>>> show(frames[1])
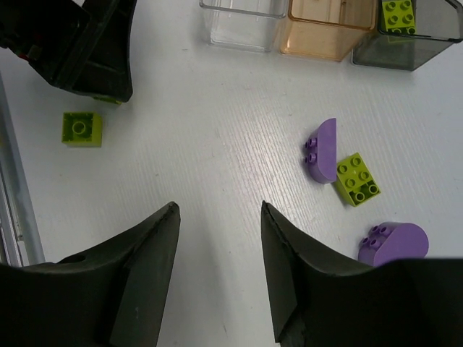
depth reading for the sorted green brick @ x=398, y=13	305 mm
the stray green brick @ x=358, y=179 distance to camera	286 mm
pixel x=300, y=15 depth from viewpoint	326 mm
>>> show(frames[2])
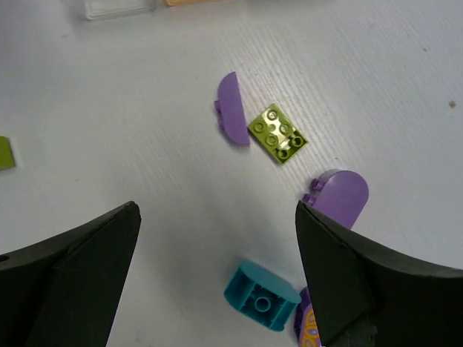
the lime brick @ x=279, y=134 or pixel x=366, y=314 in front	pixel x=366, y=314
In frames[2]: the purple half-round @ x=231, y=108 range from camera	248 mm
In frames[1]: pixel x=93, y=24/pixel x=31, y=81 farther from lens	pixel x=31, y=81
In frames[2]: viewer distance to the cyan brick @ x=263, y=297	244 mm
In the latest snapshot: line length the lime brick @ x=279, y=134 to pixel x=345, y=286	185 mm
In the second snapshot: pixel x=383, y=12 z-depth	265 mm
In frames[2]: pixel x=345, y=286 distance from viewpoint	86 mm
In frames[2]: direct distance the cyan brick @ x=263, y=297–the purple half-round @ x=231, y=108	162 mm
